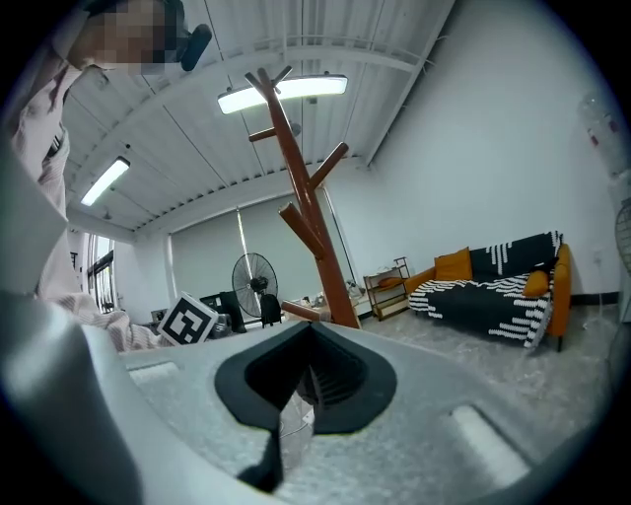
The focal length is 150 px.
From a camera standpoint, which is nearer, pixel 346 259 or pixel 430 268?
pixel 430 268

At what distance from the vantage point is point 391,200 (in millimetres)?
2377

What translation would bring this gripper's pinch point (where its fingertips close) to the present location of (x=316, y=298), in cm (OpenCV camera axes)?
(4.9, 73.6, 226.9)

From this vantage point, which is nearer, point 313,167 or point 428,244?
point 428,244

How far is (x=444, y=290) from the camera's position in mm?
1232

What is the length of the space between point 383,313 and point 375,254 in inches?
36.45

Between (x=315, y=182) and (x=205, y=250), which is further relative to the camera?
(x=205, y=250)

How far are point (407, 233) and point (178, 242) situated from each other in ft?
14.248

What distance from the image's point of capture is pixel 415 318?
1.626m

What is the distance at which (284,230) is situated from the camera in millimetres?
2598

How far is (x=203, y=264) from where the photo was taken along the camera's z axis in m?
2.418

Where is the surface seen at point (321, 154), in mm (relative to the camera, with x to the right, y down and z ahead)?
(130, -1668, 2338)

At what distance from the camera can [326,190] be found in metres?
2.625

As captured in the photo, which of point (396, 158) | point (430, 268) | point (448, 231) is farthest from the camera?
point (396, 158)

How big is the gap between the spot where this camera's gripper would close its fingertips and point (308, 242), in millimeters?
104

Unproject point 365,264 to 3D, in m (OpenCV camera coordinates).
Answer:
(0.822, 0.237, 2.335)

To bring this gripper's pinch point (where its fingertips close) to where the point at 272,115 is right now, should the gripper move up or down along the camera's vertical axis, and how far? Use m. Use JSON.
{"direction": "up", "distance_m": 0.356}

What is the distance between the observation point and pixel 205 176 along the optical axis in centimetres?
191.8

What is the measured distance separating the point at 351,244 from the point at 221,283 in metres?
2.365

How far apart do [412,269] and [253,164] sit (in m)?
3.146

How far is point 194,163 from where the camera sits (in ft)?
5.263

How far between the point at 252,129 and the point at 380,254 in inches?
102.40

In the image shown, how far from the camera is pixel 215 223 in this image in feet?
8.379

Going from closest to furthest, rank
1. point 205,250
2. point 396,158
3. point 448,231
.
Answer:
point 448,231
point 396,158
point 205,250

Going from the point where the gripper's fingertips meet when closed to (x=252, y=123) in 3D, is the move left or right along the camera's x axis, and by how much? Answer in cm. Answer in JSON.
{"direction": "left", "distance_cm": 74.0}

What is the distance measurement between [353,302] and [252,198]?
2.316 meters

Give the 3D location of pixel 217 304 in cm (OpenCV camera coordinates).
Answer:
(-124.1, 69.3, 165.8)
